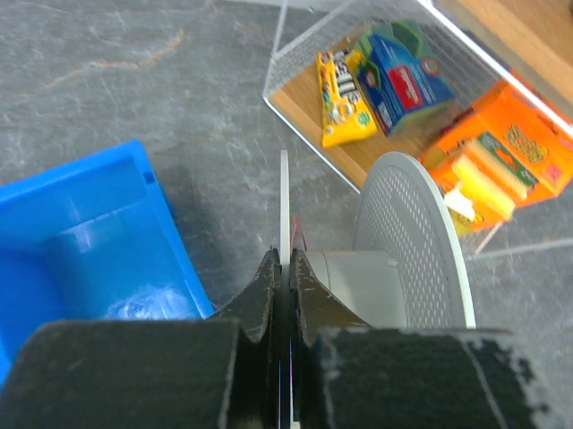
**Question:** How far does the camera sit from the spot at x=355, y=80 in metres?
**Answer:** 0.461

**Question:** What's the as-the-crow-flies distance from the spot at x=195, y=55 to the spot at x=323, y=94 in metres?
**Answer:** 0.172

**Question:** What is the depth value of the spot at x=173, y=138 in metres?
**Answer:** 0.416

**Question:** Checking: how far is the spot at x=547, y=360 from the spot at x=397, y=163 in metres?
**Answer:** 0.424

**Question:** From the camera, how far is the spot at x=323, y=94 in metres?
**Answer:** 0.434

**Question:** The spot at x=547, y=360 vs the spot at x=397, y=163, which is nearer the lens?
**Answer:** spot at x=397, y=163

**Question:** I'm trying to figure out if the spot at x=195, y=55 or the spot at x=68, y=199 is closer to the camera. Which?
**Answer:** spot at x=68, y=199

